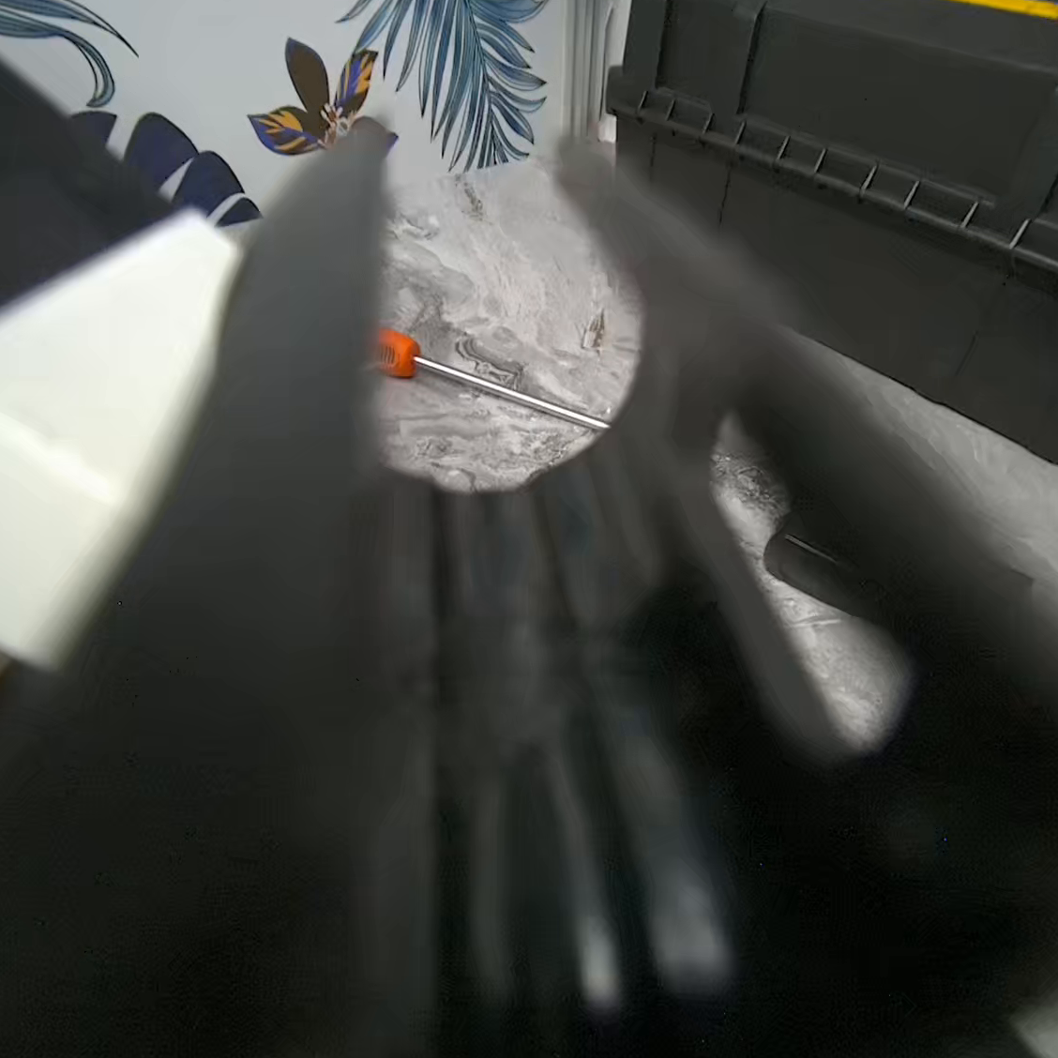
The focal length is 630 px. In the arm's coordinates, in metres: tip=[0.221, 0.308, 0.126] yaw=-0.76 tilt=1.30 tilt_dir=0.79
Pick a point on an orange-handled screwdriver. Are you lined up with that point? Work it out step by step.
Orange-handled screwdriver: at (415, 360)
Going straight down, the gripper lands at: (562, 1046)
Offset right in the picture: about -0.103 m
Offset up in the picture: about 0.301 m
Picture right, in the arm's axes = (cos(yaw), sin(yaw)) = (cos(-0.76), sin(-0.76)) = (0.725, -0.689)
Picture up, in the arm's axes = (-sin(yaw), cos(yaw)) = (0.689, 0.725)
Move = offset right * picture right + offset up * picture up = -0.103 * (0.725, -0.689) + 0.301 * (0.689, 0.725) = (0.133, 0.289) m
Goal = tip + move = (0.221, 0.308) + (0.133, 0.289) = (0.354, 0.597) m
Distance to move = sqrt(0.133^2 + 0.289^2) = 0.318 m
Lined up (within 0.02 m)? 0.318 >= 0.02, so no
